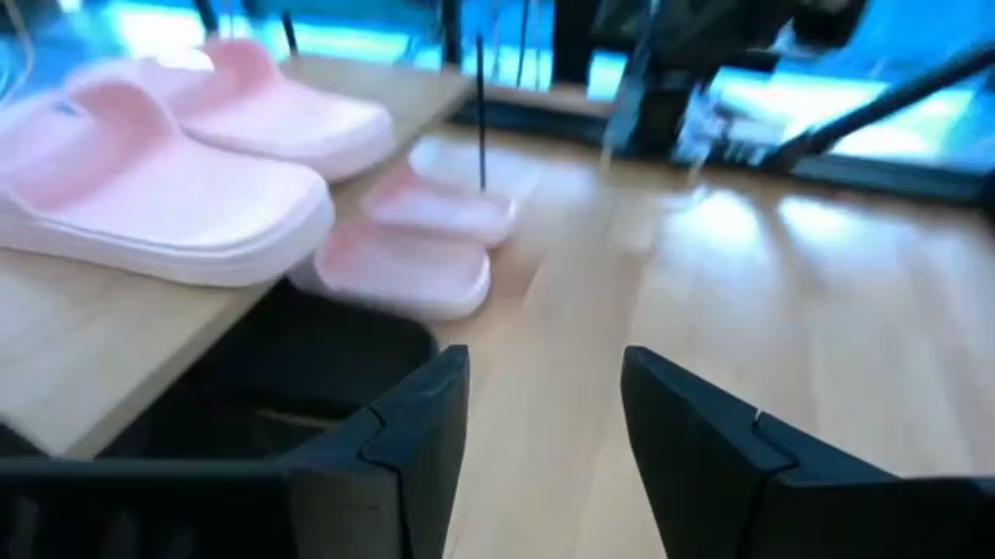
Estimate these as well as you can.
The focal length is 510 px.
Please estimate how far the pink slide at [129, 199] lies ahead of the gripper tips along its pointing axis. Answer: 152 millimetres forward.
Should you shift left or right to be lined up with the pink slide at [129, 199]? Answer: Left, judging by the image.
